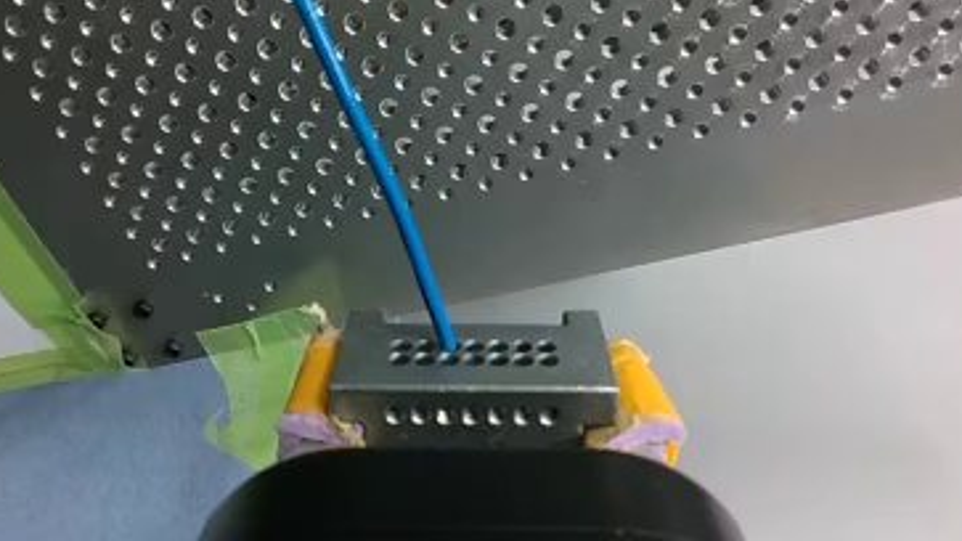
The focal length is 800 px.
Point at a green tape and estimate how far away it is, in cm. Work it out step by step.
Pixel: (255, 348)
Edge pixels: (220, 446), (262, 317)
Apparent size = √((262 − 220)² + (446 − 317)²) = 136 px
Real size ≈ 7.4 cm
Depth = focal length × real size / apparent size = 800 × 7.4 / 136 = 43.5 cm
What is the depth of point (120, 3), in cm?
33.4
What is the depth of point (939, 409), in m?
0.470
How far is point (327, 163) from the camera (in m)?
0.380
